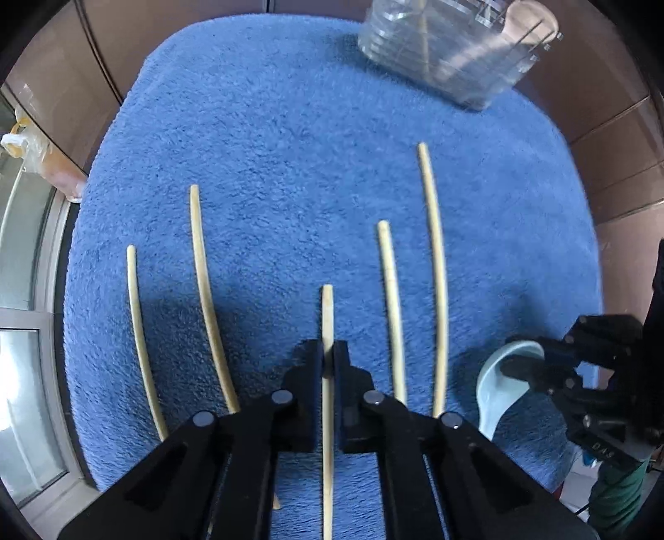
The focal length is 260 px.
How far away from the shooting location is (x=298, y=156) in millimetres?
132

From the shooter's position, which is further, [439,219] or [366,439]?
[439,219]

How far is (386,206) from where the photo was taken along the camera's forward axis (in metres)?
0.139

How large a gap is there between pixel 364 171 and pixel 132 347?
0.163m

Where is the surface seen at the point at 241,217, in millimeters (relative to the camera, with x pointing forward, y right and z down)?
(122, -44, -31)

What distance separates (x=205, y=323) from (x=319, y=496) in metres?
0.117

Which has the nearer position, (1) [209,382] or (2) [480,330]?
(1) [209,382]

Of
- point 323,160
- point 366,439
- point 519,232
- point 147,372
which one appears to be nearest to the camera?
point 366,439

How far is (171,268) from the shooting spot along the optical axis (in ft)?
0.364

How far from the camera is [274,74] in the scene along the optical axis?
138mm

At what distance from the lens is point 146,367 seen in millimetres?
99

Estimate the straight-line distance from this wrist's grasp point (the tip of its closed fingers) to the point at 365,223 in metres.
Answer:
0.068

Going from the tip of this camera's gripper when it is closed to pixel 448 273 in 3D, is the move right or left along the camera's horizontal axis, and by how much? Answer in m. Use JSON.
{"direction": "right", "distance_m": 0.072}

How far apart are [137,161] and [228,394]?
0.146 m

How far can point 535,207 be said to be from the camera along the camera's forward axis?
0.567ft

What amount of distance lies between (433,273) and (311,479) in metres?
0.137

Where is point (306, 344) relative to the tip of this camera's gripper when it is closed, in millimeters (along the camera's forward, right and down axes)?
(-14, -10, -4)

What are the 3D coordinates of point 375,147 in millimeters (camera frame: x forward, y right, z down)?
(143, 29, -83)

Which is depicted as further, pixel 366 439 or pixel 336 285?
pixel 336 285

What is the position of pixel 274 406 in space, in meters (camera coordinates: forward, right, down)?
(0.077, -0.018, 0.043)

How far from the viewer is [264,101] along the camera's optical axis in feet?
0.438

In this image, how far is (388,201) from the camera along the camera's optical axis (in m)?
0.139

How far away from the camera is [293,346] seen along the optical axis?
0.118 metres

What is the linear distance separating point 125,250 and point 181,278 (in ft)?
0.136

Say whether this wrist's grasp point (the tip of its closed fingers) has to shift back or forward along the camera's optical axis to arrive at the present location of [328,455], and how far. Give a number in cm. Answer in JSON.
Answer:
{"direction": "back", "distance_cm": 1.8}

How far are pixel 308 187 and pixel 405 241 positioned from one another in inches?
2.42

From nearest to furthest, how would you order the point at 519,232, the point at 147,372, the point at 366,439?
the point at 366,439, the point at 147,372, the point at 519,232
